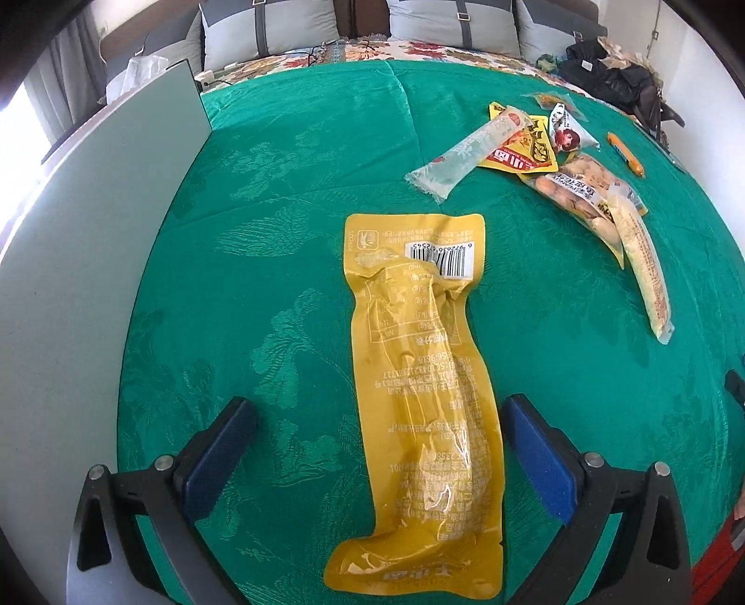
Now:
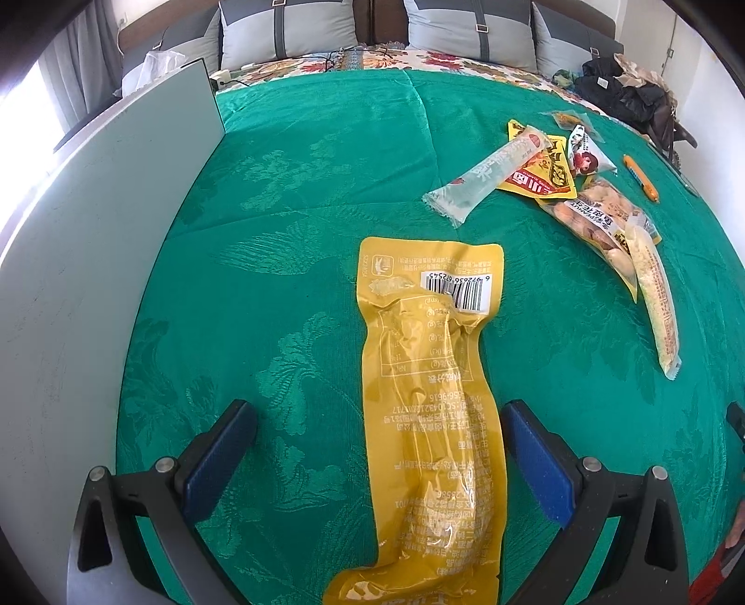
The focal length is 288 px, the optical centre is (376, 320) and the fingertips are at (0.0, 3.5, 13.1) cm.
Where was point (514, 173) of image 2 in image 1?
[495, 151]
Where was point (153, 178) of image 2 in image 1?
[144, 174]
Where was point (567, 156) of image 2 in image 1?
[549, 133]
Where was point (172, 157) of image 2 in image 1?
[162, 154]
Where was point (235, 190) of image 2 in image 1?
[224, 182]
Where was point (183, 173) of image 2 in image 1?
[173, 170]
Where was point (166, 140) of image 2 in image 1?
[155, 138]
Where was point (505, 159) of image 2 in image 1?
[485, 137]
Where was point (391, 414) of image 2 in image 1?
[382, 379]
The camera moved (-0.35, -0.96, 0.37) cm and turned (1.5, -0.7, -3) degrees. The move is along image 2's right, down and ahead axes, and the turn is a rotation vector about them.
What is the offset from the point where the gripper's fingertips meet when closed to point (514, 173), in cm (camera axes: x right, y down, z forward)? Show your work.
Match in image 1: (495, 151)
Lens distortion: too large to triangulate
Estimated depth ≈ 17.6 cm
Right of the camera ≈ 10.3 cm
Down from the camera ≈ -10.9 cm
Offset = (right, down, depth) - fingertips = (10.3, -10.9, 17.6) - (0.0, 3.5, 13.1) = (10.3, -14.4, 4.5) cm
If I closed now, would that point be between the fingertips? no
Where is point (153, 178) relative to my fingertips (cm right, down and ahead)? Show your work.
Match in image 1: (144, 174)
Lens distortion: too large to triangulate
Estimated depth ≈ 13.8 cm
Right of the camera ≈ -15.7 cm
Down from the camera ≈ -10.0 cm
Offset = (right, down, depth) - fingertips = (-15.7, -10.0, 13.8) - (0.0, 3.5, 13.1) = (-15.7, -13.5, 0.7) cm
If I closed now, would that point be between the fingertips? no
